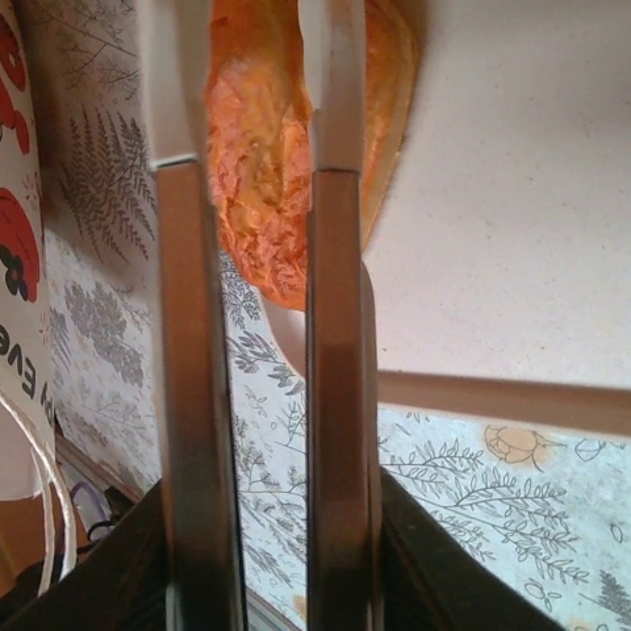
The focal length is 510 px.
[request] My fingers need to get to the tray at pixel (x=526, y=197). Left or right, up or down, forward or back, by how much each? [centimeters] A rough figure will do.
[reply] right 7 centimeters, then up 4 centimeters, then forward 7 centimeters
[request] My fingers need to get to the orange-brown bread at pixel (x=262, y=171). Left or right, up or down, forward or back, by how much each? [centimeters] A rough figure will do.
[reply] left 0 centimeters, then up 4 centimeters, then forward 10 centimeters
